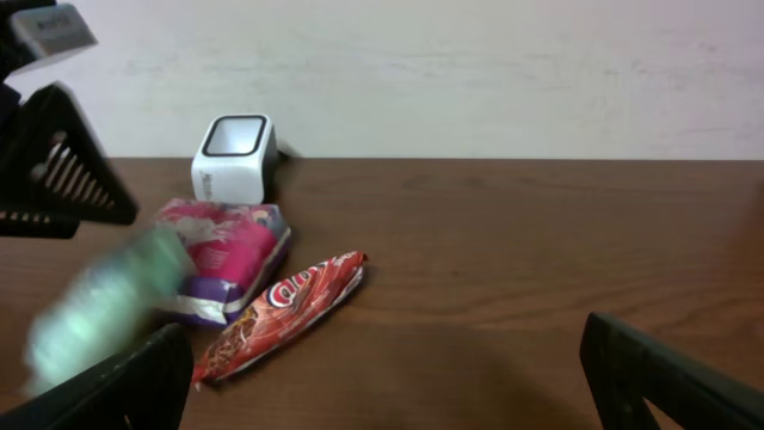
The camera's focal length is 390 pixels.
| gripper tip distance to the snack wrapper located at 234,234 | 267 mm |
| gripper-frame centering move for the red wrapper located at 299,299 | Left 63 mm, then down 115 mm |
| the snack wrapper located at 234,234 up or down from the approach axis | Down |
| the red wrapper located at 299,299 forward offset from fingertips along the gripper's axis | 175 mm |
